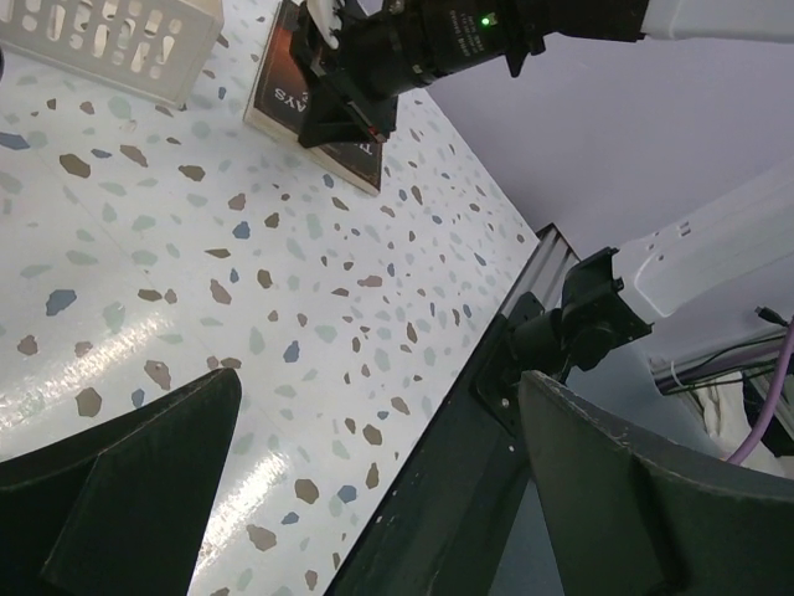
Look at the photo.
| end effector to the book located at x=277, y=104 axial (centimetres) | 35 |
| the book located at x=277, y=104 horizontal offset from tool tip (centimetres; count right as positive) | -11 |
